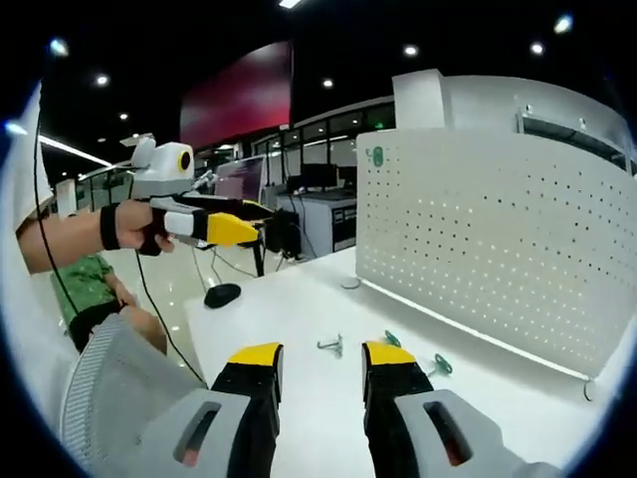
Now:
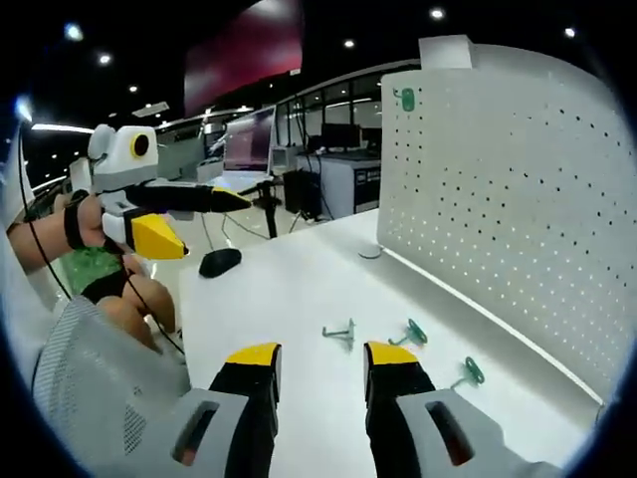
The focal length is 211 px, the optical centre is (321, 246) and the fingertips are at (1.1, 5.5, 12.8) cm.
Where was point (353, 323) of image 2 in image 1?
[341, 336]
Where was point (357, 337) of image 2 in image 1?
[345, 348]
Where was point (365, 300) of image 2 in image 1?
[348, 320]
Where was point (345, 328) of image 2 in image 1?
[335, 340]
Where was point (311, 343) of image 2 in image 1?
[307, 354]
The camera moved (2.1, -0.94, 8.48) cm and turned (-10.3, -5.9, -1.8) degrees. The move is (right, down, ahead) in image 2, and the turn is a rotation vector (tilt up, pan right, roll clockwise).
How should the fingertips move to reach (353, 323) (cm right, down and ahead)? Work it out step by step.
Same point in image 1: (341, 336)
Lens distortion: too large to triangulate
Depth ≈ 27.3 cm
Right of the camera ≈ 4.4 cm
Down from the camera ≈ 10.6 cm
Offset = (right, down, depth) - fingertips = (4.4, 10.6, 27.3) - (1.1, 5.5, 12.8) = (3.3, 5.1, 14.5) cm
Between the fingers? no
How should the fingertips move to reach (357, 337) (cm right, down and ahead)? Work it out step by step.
Same point in image 1: (345, 348)
Lens distortion: too large to triangulate
Depth ≈ 26.3 cm
Right of the camera ≈ 4.8 cm
Down from the camera ≈ 12.4 cm
Offset = (right, down, depth) - fingertips = (4.8, 12.4, 26.3) - (1.1, 5.5, 12.8) = (3.7, 6.9, 13.5) cm
Between the fingers? no
